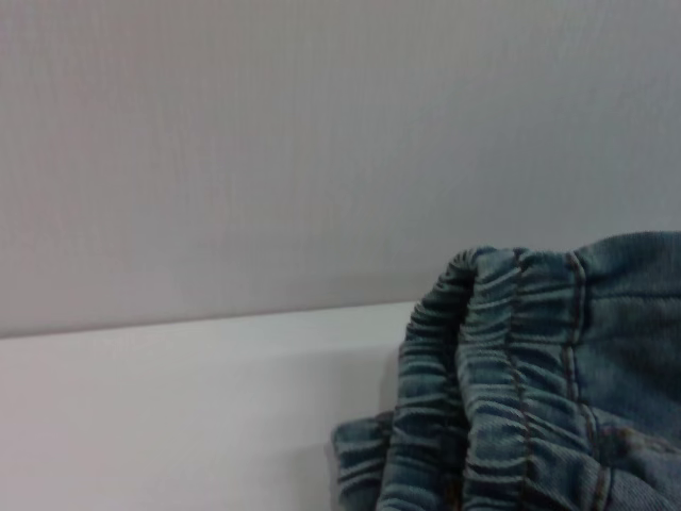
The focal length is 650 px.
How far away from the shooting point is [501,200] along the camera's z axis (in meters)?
0.339

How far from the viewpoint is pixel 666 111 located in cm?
32.4

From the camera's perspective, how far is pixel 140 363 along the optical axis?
30.7 cm

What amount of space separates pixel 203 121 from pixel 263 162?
0.107ft

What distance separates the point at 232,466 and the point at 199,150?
13.4 centimetres

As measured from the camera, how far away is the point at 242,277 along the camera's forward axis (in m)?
0.335

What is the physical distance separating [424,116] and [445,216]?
0.063 metres

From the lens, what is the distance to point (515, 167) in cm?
32.8

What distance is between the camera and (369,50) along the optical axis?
26.9 centimetres

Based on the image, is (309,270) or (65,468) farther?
(309,270)

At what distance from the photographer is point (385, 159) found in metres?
0.306

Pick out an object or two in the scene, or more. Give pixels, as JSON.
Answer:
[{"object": "waist", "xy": [499, 363]}]

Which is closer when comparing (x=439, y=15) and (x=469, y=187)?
(x=439, y=15)

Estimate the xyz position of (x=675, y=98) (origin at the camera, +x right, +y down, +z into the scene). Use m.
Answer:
(0.167, -0.078, 0.320)

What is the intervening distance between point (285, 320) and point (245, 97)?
0.119 metres

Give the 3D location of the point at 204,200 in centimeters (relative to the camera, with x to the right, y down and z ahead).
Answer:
(-5.9, -2.7, 30.0)

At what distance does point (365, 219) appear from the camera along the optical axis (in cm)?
32.7
